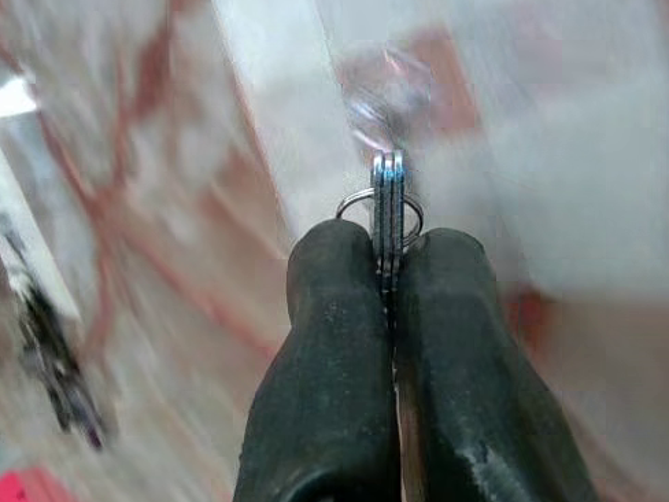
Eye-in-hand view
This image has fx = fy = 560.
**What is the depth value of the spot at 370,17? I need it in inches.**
4.1 inches

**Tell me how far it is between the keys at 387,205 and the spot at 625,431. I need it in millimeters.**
64 millimeters

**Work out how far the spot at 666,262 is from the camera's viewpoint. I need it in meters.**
0.088 meters

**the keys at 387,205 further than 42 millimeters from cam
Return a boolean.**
true

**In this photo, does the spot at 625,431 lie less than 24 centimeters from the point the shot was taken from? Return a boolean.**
true

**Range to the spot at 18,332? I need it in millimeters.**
386 millimeters

